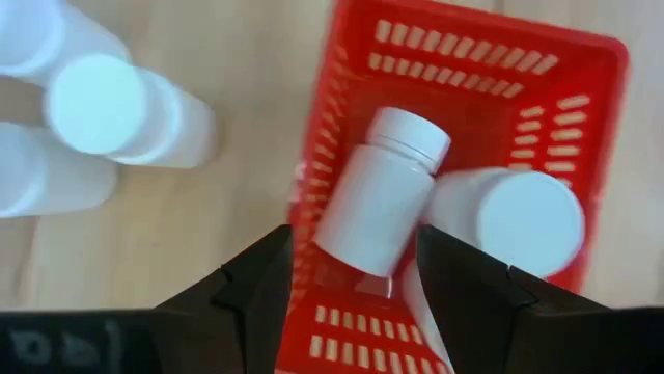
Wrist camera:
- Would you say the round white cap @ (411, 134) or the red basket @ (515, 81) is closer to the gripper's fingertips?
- The round white cap.
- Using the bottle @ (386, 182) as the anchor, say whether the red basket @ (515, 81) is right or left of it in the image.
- Right.
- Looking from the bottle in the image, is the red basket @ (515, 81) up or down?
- Up.
